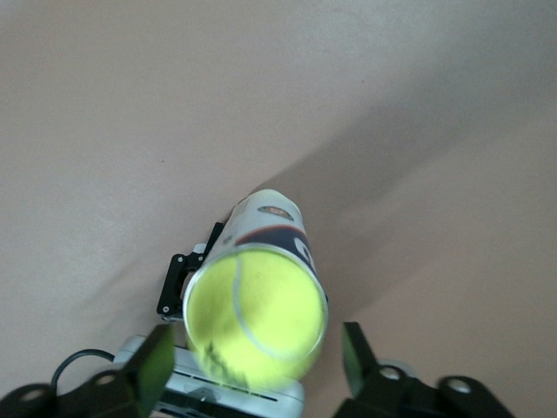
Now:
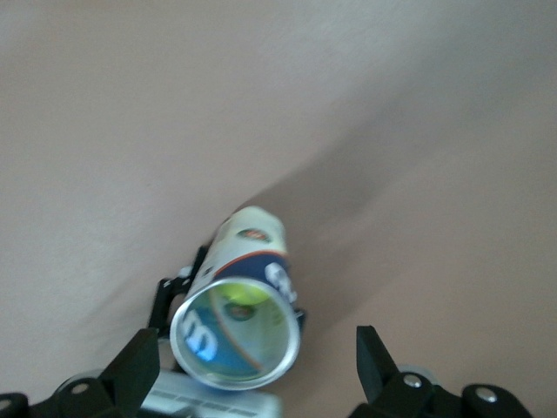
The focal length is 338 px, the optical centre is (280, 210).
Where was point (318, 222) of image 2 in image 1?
[337, 208]
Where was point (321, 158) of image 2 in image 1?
[344, 141]
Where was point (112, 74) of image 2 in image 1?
[129, 43]
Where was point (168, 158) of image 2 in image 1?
[183, 134]
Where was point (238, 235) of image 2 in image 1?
[257, 210]
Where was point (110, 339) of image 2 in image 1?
[116, 321]
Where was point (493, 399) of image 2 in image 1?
on the gripper
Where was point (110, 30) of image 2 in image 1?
out of view
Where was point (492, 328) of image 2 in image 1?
[512, 327]
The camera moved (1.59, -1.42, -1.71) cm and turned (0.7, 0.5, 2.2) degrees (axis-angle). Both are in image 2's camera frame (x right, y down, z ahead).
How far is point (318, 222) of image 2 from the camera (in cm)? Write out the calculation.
Match in image 1: (337, 208)
Lens distortion: small
Without the rotation = (337, 208) rotated by (-0.7, -0.5, -2.2) degrees = (334, 210)
Disparity in x = 334 - 318 = 16 px
Pixels from centre = 334 - 280 = 54 px
Depth = (focal length * move right - pixels from centre * move ahead) / disparity = (338 * 1.59 - 54 * (-1.71)) / 16 = (537.42 - (-92.34)) / 16 = 629.76 / 16 = 39.4 cm
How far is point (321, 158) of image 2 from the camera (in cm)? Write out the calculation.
Match in image 1: (344, 141)
Lens distortion: small
Without the rotation = (344, 141) rotated by (-0.7, -0.5, -2.2) degrees = (338, 143)
Disparity in x = 338 - 321 = 17 px
Pixels from centre = 338 - 280 = 58 px
Depth = (focal length * move right - pixels from centre * move ahead) / disparity = (338 * 1.59 - 58 * (-1.71)) / 17 = (537.42 - (-99.18)) / 17 = 636.6 / 17 = 37.4 cm
